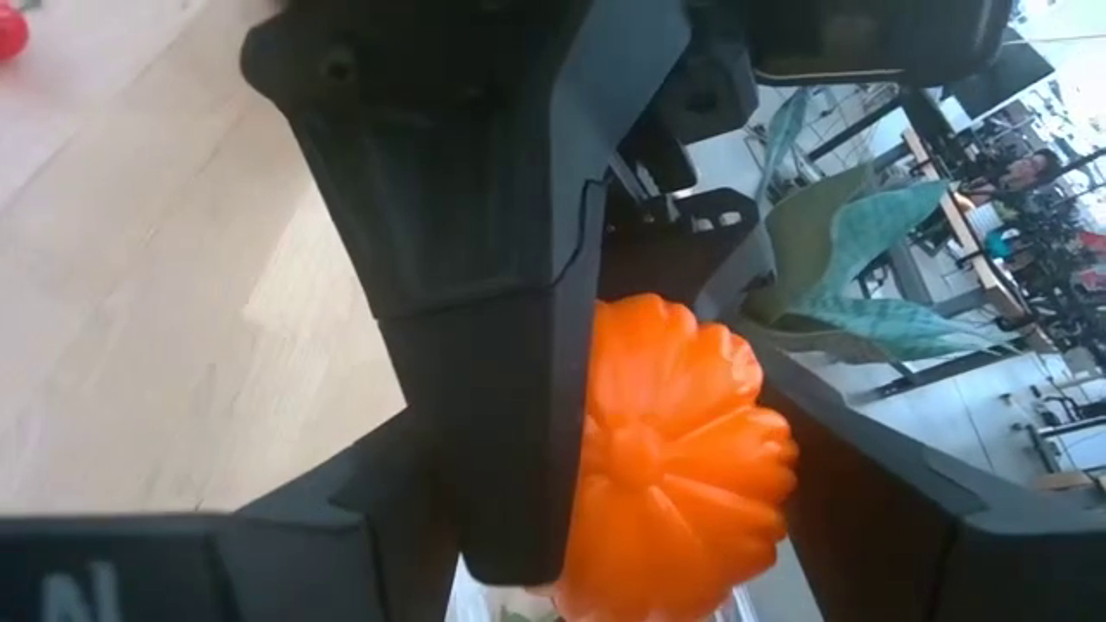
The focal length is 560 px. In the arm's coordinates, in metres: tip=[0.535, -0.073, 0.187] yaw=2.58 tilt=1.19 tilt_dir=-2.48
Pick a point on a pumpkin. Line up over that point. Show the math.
Pumpkin: at (688, 451)
Spot straight below the gripper: (604, 399)
Offset right in the picture ≈ -0.004 m
Offset up in the picture ≈ -0.019 m
Picture right, in the arm's axes = (cos(yaw), sin(yaw)) = (cos(2.58), sin(2.58)) = (-0.846, 0.533)
Picture up, in the arm's axes = (-sin(yaw), cos(yaw)) = (-0.533, -0.846)
Move = offset right × picture right + offset up × picture up = -0.004 × (-0.846, 0.533) + (-0.019) × (-0.533, -0.846) = (0.014, 0.014) m
Goal = tip + move = (0.535, -0.073) + (0.014, 0.014) = (0.549, -0.059) m
Length of the move = √(0.014² + 0.014²) = 0.01980 m
Lined up to begin with (within 0.02 m)? 0.01980 < 0.02, so yes
